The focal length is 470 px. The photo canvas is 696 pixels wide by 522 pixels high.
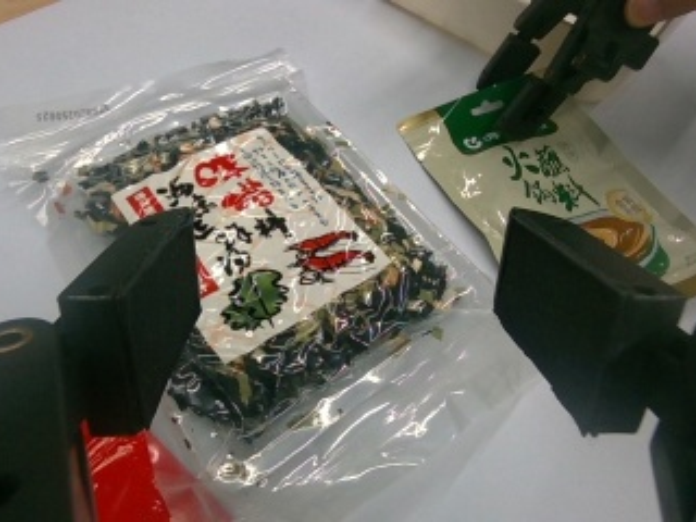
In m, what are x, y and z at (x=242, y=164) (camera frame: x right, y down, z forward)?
(-0.061, -0.055, 0.267)

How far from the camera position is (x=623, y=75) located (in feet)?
1.094

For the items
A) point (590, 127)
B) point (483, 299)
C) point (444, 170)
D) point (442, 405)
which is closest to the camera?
point (442, 405)

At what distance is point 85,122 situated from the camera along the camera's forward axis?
0.272 metres

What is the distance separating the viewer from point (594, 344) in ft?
0.263

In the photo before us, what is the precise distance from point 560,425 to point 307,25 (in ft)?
1.093

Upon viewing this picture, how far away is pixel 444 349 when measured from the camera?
224mm

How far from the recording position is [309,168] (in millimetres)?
273

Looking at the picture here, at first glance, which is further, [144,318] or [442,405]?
[442,405]

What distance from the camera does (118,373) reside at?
0.243ft

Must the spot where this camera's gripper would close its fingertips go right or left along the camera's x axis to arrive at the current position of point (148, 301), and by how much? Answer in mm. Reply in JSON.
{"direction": "left", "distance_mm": 33}

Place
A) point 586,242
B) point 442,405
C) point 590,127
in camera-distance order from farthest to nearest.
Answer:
point 590,127 → point 442,405 → point 586,242

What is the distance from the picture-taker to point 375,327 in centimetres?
22.4

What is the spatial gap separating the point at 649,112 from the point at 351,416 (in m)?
0.329

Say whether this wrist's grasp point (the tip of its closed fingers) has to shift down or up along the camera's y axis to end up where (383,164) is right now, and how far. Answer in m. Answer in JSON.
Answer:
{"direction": "up", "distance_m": 0.056}

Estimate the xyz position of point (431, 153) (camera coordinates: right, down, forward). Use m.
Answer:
(0.054, -0.070, 0.311)

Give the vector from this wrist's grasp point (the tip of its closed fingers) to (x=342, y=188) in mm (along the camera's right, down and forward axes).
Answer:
(-2, -37, 161)

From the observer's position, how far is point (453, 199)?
0.291 meters

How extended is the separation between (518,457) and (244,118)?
238 mm

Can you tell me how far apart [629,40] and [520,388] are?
0.605ft

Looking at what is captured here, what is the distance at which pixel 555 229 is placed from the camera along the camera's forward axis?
0.097 metres

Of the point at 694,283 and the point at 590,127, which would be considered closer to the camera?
the point at 694,283

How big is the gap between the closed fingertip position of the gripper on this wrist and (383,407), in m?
0.118

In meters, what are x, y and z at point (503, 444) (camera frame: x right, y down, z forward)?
(0.069, 0.082, 0.215)

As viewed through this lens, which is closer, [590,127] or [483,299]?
[483,299]

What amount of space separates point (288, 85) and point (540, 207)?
0.597 feet
